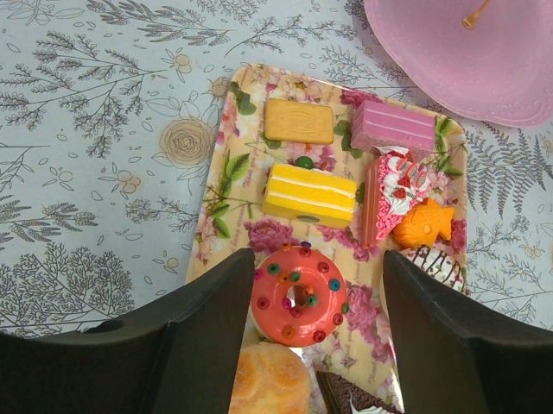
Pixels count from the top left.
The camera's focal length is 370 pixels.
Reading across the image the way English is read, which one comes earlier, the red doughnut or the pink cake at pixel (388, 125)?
the red doughnut

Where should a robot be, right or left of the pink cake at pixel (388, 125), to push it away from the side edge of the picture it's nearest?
right

